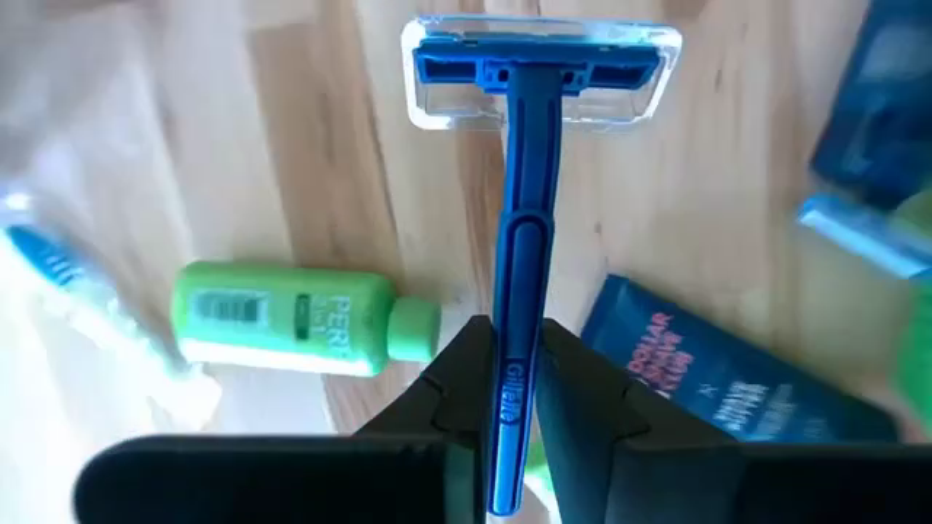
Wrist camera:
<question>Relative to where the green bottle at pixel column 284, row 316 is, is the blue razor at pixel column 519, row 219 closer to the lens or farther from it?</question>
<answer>closer</answer>
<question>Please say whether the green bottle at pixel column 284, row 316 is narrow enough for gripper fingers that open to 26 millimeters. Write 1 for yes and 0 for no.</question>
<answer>0</answer>
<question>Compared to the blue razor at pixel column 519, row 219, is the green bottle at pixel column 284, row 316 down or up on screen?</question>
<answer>down</answer>
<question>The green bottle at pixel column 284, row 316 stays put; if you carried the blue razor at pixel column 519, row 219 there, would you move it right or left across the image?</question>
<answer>left</answer>
